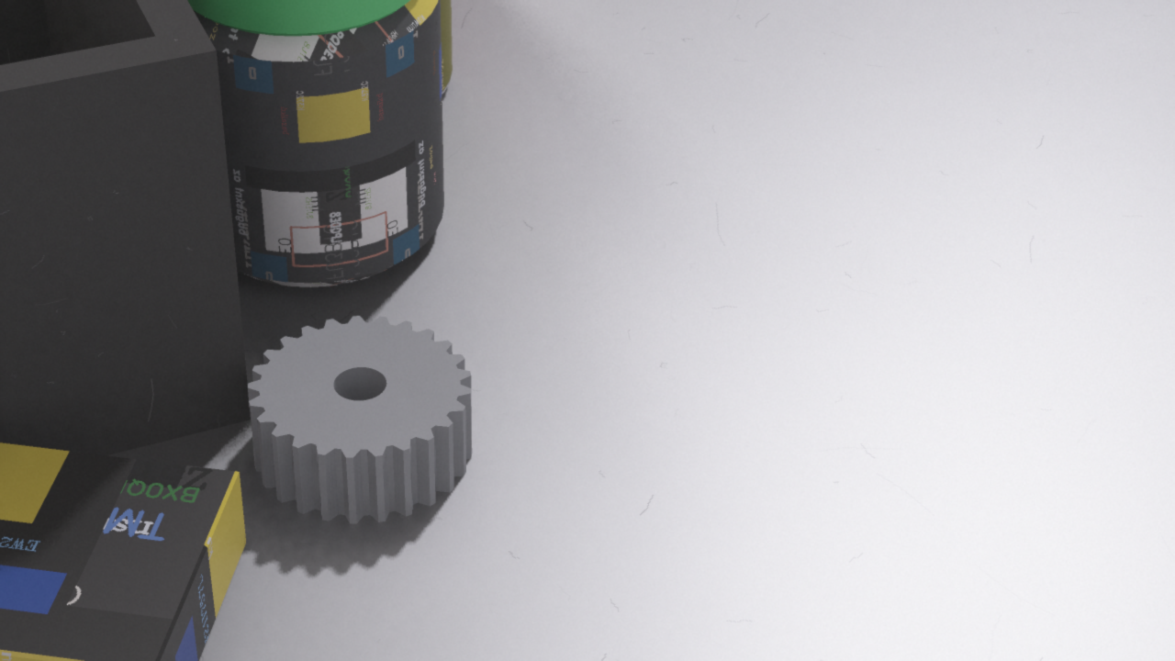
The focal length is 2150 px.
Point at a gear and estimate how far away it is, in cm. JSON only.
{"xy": [361, 419], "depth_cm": 57.3}
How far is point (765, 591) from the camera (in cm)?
55.9
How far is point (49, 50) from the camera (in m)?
0.726
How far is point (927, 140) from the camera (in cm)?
73.1
